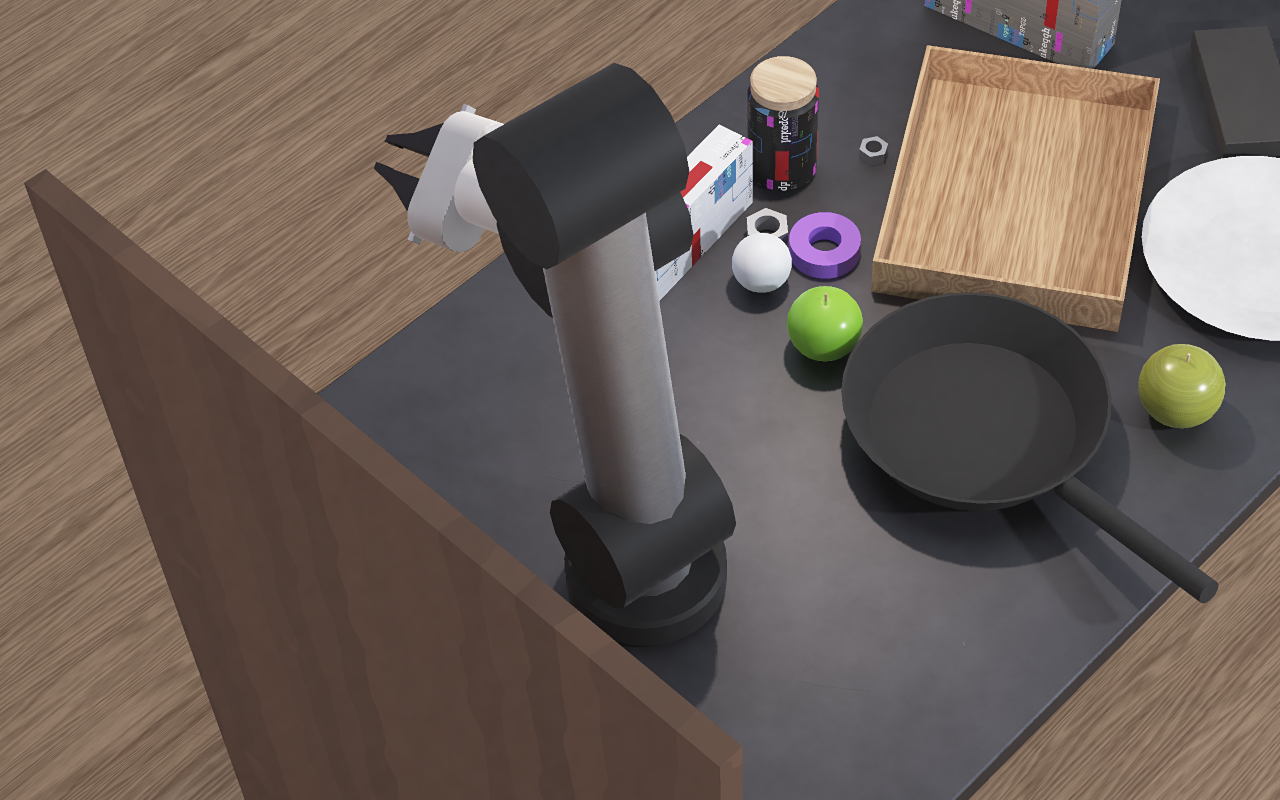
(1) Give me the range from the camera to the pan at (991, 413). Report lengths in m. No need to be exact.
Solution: 2.1 metres.
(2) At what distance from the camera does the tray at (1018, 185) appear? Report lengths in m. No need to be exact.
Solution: 2.3 metres.
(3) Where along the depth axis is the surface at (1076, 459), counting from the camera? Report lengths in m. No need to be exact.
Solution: 2.1 metres.
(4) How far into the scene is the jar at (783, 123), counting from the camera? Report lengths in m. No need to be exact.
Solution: 2.2 metres.
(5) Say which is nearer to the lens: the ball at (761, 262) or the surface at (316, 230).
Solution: The ball at (761, 262).
